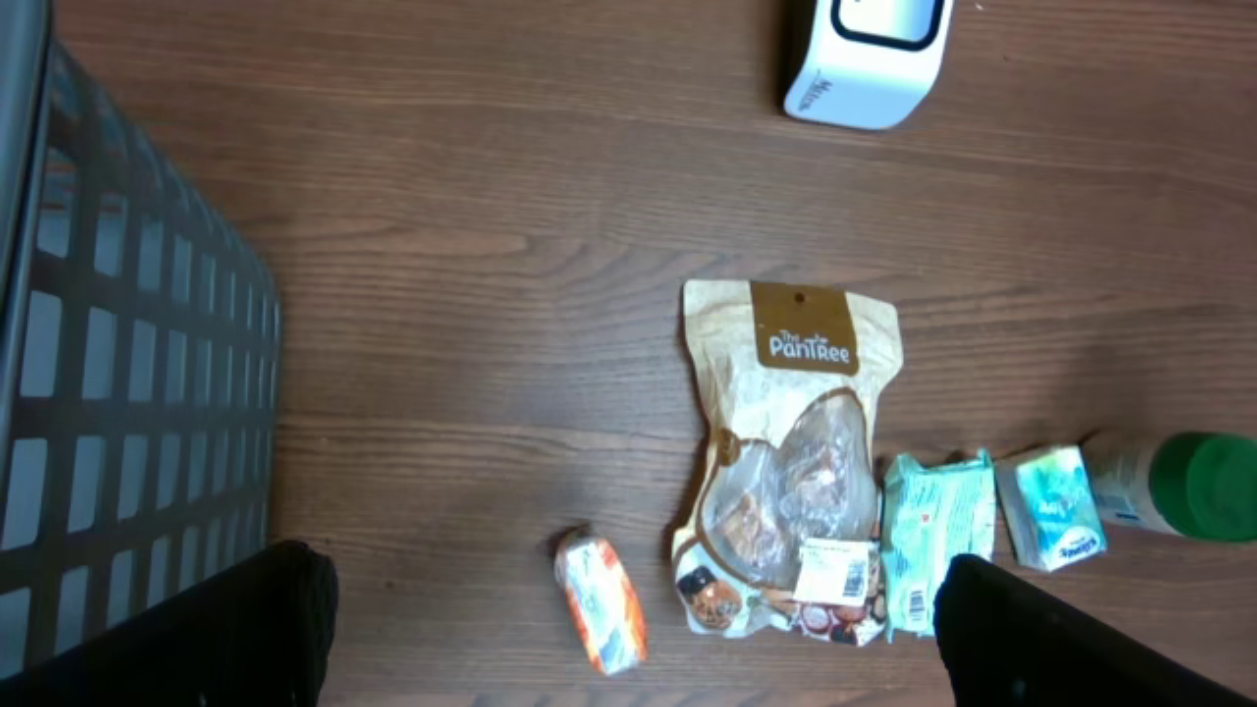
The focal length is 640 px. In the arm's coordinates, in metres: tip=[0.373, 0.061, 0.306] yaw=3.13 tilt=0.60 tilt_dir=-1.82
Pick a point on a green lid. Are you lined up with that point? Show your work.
Green lid: at (1202, 480)
Spot straight below the gripper: (548, 470)
Error right in the picture ~ 0.388 m
Error up in the picture ~ -0.001 m
Picture right, in the arm's axes = (cos(yaw), sin(yaw)) = (cos(3.13), sin(3.13)) = (-1.000, 0.012)
Picture up, in the arm's axes = (-sin(yaw), cos(yaw)) = (-0.012, -1.000)
Move = error right * picture right + error up * picture up = 0.388 * (-1.000, 0.012) + (-0.001) * (-0.012, -1.000) = (-0.388, 0.006) m
Target = tip + move = (0.373, 0.061) + (-0.388, 0.006) = (-0.015, 0.067) m
Distance to move = sqrt((-0.388)**2 + 0.006**2) = 0.388 m
Lined up (within 0.02 m)? 0.388 >= 0.02, so no
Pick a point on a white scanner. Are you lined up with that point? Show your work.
White scanner: at (871, 55)
Spot straight below the gripper: (548, 470)
Error right in the picture ~ 0.191 m
Error up in the picture ~ 0.259 m
Picture right, in the arm's axes = (cos(yaw), sin(yaw)) = (cos(3.13), sin(3.13)) = (-1.000, 0.012)
Picture up, in the arm's axes = (-sin(yaw), cos(yaw)) = (-0.012, -1.000)
Move = error right * picture right + error up * picture up = 0.191 * (-1.000, 0.012) + 0.259 * (-0.012, -1.000) = (-0.194, -0.257) m
Target = tip + move = (0.373, 0.061) + (-0.194, -0.257) = (0.179, -0.196) m
Distance to move = sqrt((-0.194)**2 + (-0.257)**2) = 0.322 m
Lined up (within 0.02 m)? 0.322 >= 0.02, so no
